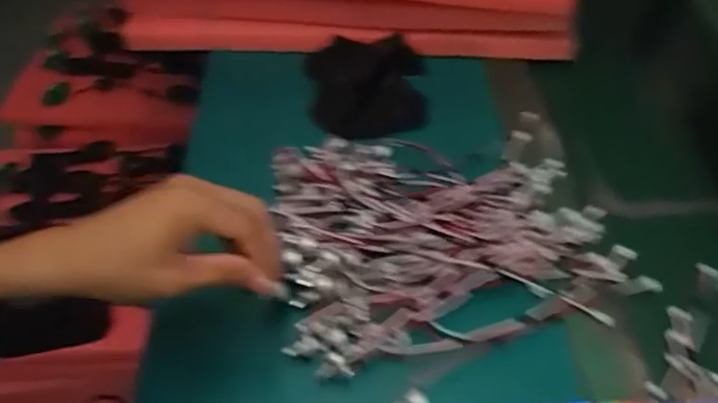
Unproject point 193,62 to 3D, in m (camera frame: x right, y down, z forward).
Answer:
(-0.324, -0.275, 1.215)

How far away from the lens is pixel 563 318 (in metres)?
0.46

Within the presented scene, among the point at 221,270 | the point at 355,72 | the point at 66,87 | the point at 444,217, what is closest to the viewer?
the point at 221,270

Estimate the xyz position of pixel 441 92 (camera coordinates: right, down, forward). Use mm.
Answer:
(92, -121, 674)

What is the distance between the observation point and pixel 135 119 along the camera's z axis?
121.6 cm

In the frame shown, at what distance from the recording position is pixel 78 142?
1220 mm

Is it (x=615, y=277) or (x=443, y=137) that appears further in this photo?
(x=443, y=137)

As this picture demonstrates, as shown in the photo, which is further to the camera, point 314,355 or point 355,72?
point 355,72

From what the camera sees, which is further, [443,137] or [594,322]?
[443,137]

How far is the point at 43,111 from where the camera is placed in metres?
1.22

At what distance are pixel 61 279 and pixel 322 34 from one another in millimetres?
411

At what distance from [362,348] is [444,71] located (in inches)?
13.54

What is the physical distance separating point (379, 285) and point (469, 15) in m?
0.32

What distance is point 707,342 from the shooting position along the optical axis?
453mm

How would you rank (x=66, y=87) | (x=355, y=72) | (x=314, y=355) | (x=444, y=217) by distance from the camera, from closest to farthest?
(x=314, y=355), (x=444, y=217), (x=355, y=72), (x=66, y=87)

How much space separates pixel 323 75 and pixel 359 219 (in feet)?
0.69

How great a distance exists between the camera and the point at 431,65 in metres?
0.66

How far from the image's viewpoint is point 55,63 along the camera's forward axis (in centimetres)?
132.3

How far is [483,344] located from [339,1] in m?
0.38

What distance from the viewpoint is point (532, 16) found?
24.15 inches

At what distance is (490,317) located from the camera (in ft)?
1.50

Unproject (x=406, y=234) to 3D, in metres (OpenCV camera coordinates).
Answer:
(0.038, 0.025, 0.490)

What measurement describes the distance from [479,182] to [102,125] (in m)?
0.93
